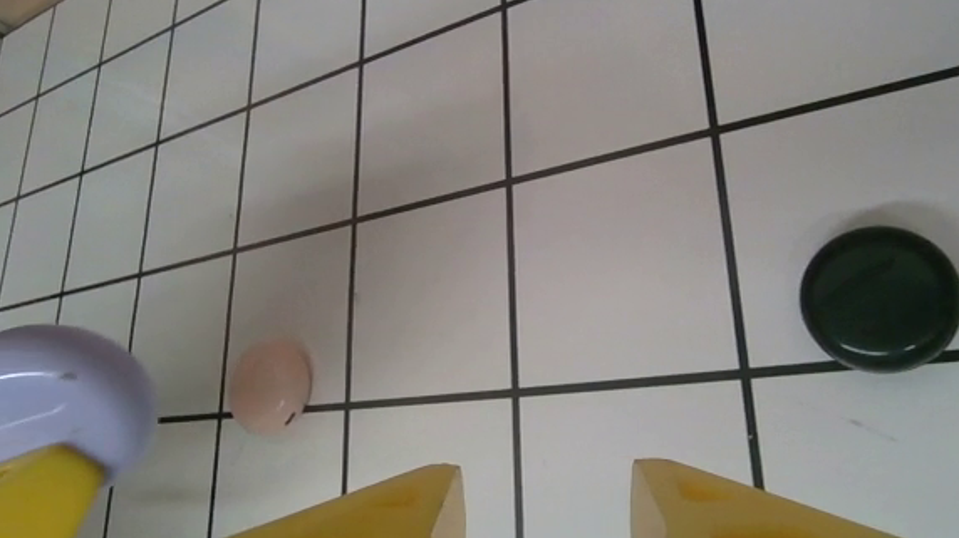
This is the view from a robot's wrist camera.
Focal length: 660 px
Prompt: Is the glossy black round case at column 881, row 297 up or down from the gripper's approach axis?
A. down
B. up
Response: A. down

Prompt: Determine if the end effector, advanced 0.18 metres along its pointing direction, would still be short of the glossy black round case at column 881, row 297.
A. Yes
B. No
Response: B. No

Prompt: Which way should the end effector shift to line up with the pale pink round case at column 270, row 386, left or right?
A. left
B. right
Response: A. left

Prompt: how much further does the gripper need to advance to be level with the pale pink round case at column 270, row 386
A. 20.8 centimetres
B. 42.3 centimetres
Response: A. 20.8 centimetres

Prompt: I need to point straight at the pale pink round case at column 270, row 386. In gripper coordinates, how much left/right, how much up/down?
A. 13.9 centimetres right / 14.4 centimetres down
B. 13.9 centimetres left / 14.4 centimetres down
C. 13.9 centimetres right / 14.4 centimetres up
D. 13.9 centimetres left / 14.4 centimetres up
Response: B. 13.9 centimetres left / 14.4 centimetres down

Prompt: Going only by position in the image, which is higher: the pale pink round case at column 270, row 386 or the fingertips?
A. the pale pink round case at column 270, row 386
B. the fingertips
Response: A. the pale pink round case at column 270, row 386

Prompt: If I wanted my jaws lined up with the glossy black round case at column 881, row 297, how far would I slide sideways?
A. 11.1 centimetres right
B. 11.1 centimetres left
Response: A. 11.1 centimetres right

